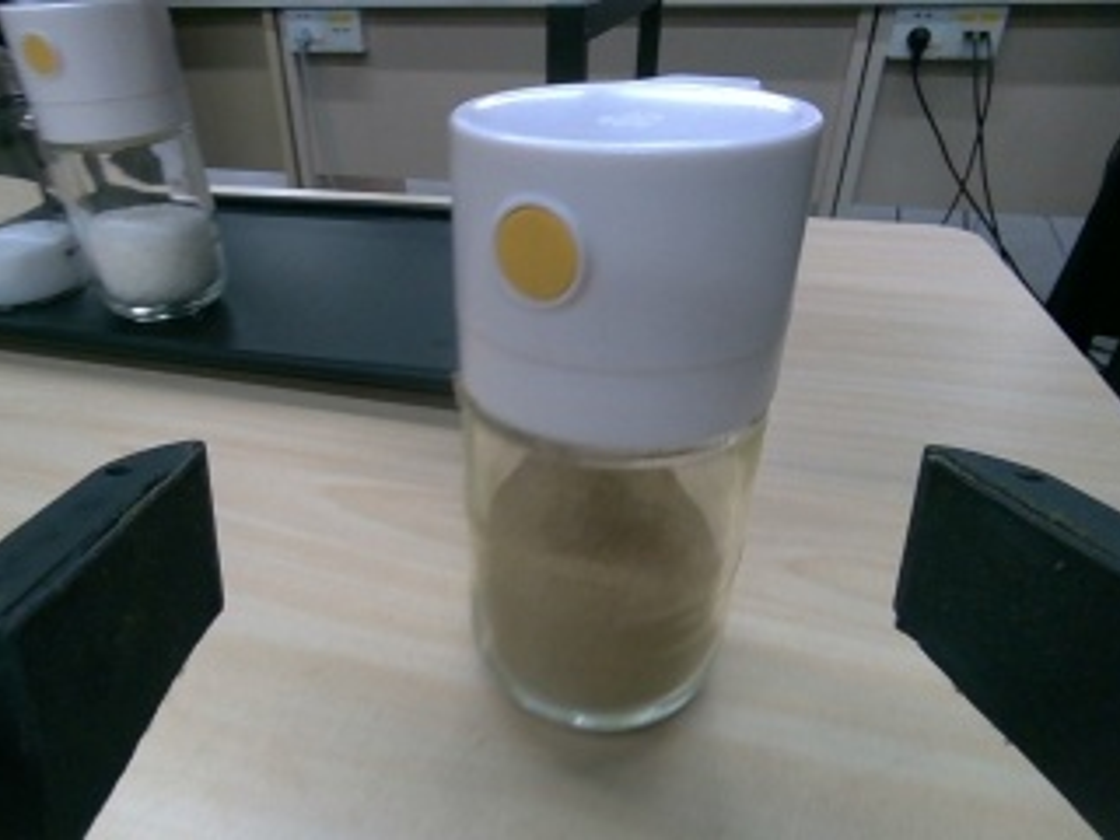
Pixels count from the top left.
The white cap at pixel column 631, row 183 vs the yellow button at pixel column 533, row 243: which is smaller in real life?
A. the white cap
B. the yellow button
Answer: B. the yellow button
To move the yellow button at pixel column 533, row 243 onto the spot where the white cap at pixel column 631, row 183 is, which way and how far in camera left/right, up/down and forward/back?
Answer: right 13mm; up 6mm; back 8mm
